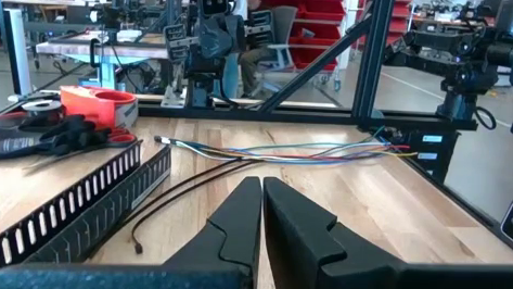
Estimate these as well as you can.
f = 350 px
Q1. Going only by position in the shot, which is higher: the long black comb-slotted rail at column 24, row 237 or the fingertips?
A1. The fingertips

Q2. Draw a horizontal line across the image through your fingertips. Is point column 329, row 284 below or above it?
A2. Below

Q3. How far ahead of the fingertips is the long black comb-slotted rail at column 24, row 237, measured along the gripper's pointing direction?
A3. About 6.5 inches

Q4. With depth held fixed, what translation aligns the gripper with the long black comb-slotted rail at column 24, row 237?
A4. 7.8 inches to the left / 5.6 inches down

